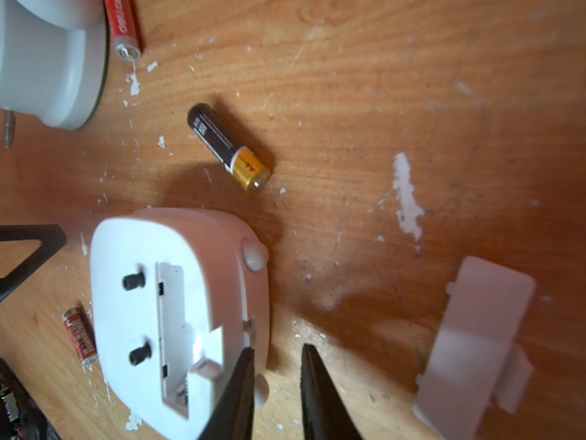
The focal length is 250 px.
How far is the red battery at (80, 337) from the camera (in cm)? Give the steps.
Actual size ≈ 5.0 cm
Opposite edges: (69, 309), (90, 364)
Size in the image = √((90 − 69)² + (364 − 309)²) = 59 px
Distance = focal length × actual size / size in the image = 250 × 5.0 / 59 = 21.2 cm
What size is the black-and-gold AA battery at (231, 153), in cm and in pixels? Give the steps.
Actual size ≈ 5.0 cm
Opposite edges: (190, 109), (262, 186)
Size in the image = √((262 − 190)² + (186 − 109)²) = 105 px
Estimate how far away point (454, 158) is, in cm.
7.9
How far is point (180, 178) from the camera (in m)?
0.15
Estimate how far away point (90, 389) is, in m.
0.24
